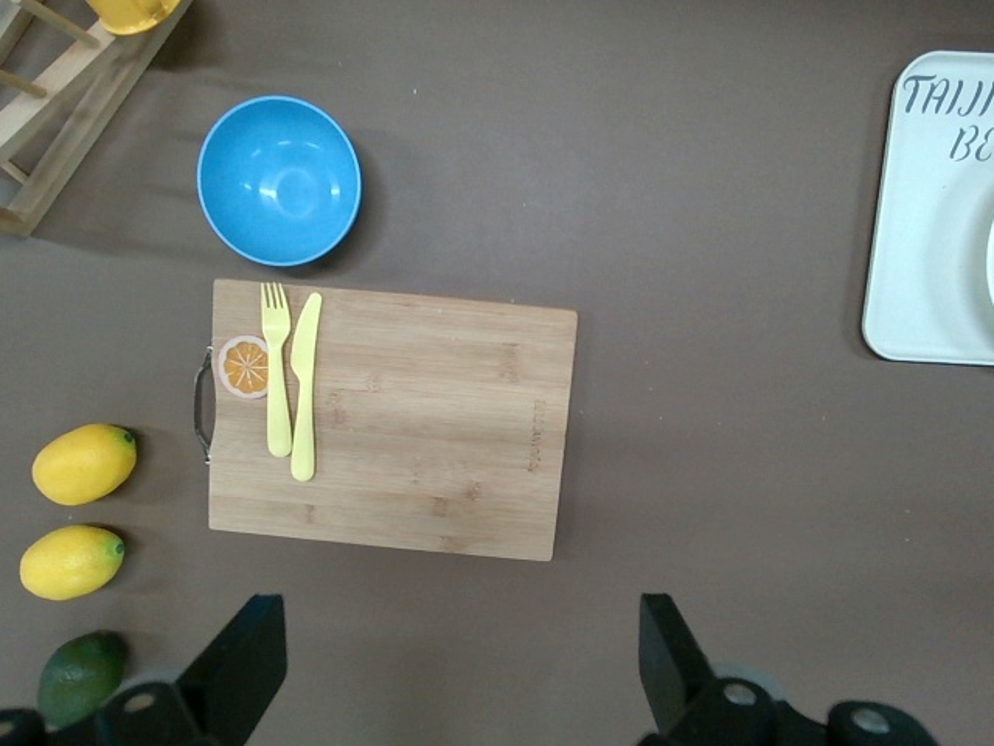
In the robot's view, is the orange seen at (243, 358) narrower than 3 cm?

No

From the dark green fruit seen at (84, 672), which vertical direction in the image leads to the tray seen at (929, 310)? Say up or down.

Up

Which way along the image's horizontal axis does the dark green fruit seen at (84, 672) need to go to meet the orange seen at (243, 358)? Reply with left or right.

Right

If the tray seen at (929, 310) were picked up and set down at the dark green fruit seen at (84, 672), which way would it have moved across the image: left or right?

Left

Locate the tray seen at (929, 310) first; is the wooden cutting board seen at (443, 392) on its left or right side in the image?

Left

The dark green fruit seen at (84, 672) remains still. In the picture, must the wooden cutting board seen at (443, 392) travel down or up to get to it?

Down

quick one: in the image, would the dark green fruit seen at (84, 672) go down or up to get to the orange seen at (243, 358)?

Up

